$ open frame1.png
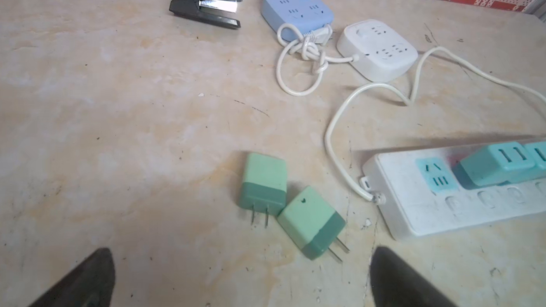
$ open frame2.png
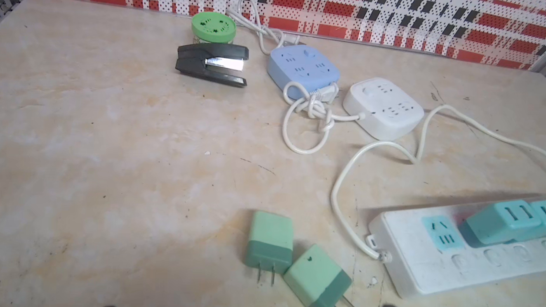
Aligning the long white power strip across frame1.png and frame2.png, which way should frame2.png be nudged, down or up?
Up.

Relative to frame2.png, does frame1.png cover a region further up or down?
Down.

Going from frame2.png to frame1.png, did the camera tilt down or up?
Down.

